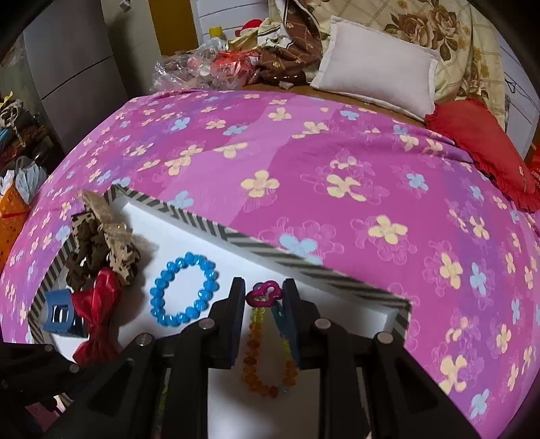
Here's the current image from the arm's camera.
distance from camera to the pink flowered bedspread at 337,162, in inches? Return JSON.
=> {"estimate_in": 9.5}
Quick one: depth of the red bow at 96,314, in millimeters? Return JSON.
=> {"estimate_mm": 130}
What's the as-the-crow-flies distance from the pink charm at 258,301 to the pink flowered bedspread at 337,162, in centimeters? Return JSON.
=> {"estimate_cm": 20.4}
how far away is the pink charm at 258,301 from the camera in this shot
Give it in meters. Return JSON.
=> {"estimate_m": 0.124}
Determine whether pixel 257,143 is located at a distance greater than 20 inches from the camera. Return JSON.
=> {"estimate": false}
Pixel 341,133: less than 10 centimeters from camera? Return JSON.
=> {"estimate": false}
